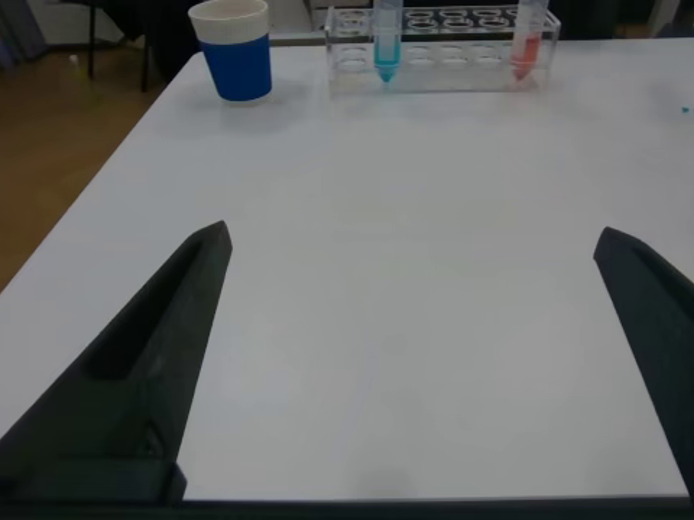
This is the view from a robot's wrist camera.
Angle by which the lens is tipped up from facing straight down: 46°
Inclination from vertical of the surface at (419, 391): 90°
